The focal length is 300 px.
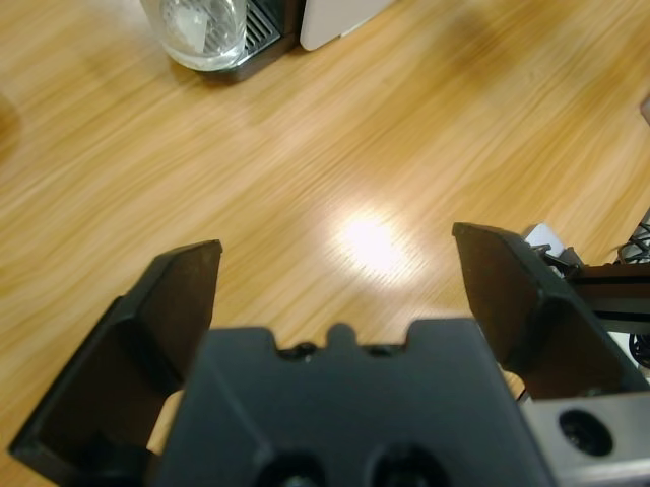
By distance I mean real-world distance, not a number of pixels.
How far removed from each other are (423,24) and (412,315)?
0.976 feet

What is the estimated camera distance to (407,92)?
0.981ft

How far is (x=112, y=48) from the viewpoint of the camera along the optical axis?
0.234 metres

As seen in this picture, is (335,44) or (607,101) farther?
(607,101)

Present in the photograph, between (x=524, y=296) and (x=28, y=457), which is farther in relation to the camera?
(x=524, y=296)

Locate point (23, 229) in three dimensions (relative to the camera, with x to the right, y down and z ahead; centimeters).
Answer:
(-22.2, -2.4, 21.1)

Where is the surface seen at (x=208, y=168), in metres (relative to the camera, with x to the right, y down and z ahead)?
(-0.101, -0.077, 0.247)

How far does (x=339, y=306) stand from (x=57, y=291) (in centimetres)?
21.2

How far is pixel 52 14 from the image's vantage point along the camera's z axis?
22.4 centimetres

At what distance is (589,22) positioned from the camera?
0.375m

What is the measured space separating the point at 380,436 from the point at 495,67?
16.17 inches

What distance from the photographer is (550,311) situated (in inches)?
2.89

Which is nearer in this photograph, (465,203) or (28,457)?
(28,457)

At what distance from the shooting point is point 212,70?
22.9 centimetres

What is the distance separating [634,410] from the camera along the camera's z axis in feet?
0.155

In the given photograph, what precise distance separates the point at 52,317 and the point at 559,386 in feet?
0.958

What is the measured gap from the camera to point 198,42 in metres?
0.201
